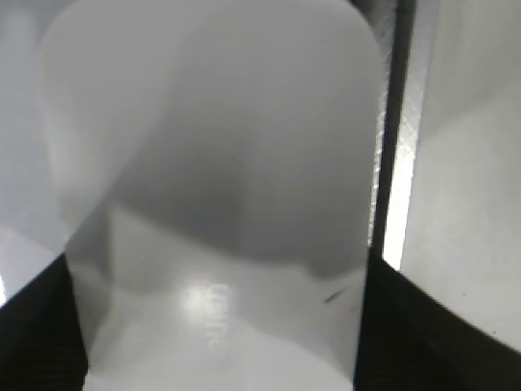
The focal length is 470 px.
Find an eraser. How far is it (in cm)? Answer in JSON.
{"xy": [210, 151], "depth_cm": 8.6}
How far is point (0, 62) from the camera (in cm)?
11.4
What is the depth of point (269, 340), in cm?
10.1
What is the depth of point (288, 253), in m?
0.09
